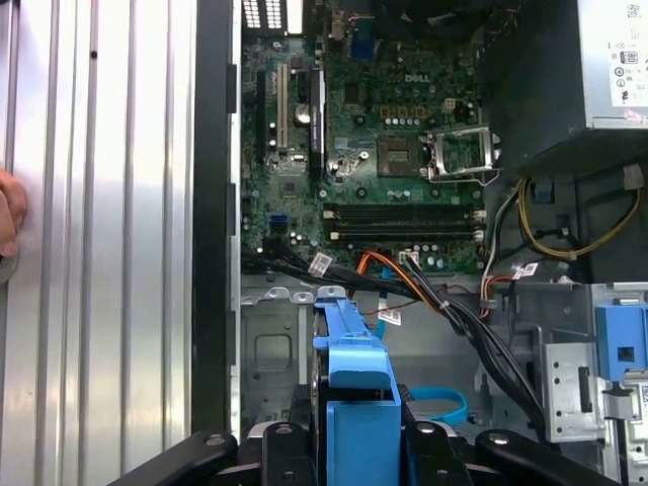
In terms of depth, which comes first from the camera: the blue rail at (349, 365) or the spot at (562, 414)? Answer in JSON.
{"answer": "blue rail at (349, 365)"}

How far does the camera sit from the spot at (127, 199)? Give it in mm. Answer in JSON.
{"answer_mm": 405}

Could you tell me how far apart the blue rail at (349, 365) and the spot at (127, 199) really are? Give it in mm. Answer in JSON.
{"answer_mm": 367}

Kindly provide the distance between the spot at (196, 424) and the spot at (45, 423). Give it in mm. Answer in JSON.
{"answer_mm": 261}

How far into the scene is the spot at (196, 424), counting from the camera? Give it in mm. Answer in JSON.
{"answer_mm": 224}

